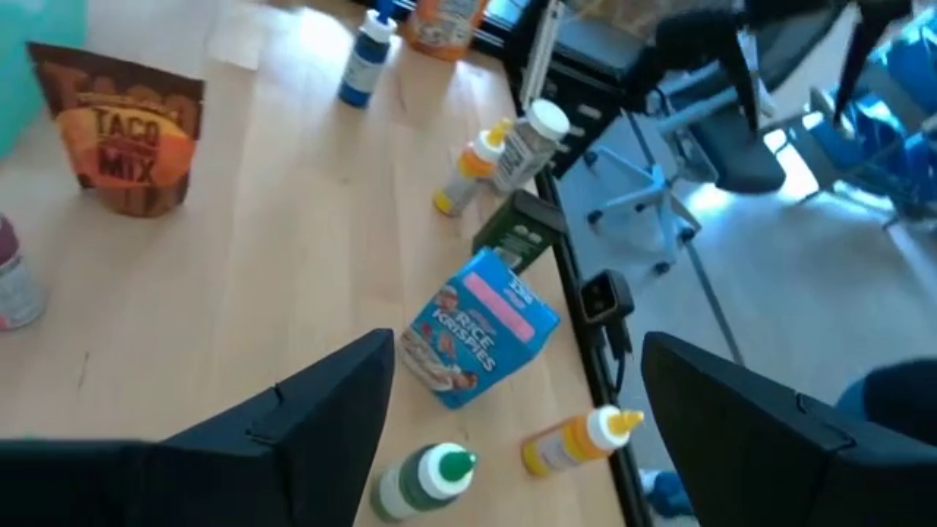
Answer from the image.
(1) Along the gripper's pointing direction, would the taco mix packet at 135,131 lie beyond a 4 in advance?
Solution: Yes.
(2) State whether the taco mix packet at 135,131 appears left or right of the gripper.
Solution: Left.
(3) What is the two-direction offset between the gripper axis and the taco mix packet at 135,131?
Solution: 8.7 in left, then 1.4 in up.
